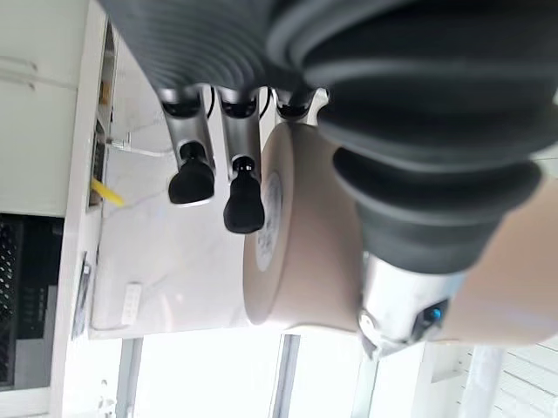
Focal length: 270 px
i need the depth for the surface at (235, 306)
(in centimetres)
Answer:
150.9
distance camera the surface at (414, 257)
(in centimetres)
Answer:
7.8
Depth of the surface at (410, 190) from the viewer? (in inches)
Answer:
2.5
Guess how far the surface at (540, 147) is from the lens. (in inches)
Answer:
2.1
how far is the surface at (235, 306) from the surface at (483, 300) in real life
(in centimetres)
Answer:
149.7
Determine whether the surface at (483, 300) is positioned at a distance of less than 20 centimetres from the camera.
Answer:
Yes
